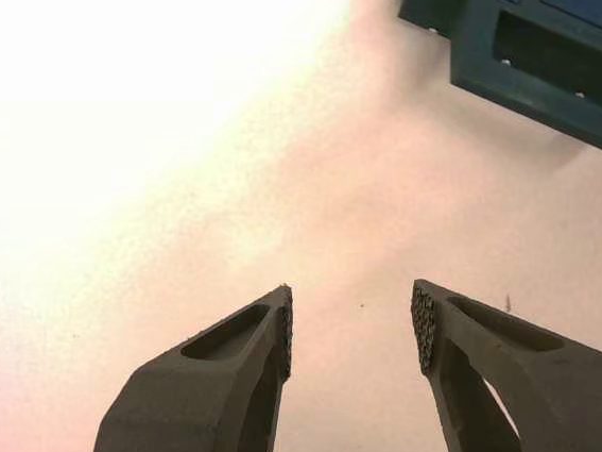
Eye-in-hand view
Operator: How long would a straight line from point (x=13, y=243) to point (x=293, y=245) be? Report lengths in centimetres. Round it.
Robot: 21 cm
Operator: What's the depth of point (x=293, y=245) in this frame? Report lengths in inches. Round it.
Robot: 13 in
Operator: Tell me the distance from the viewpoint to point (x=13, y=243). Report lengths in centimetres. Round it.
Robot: 35 cm
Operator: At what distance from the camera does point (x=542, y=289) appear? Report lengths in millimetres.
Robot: 318 mm
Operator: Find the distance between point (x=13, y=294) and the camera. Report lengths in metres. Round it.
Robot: 0.36 m
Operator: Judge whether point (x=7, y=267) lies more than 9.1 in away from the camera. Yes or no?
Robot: yes
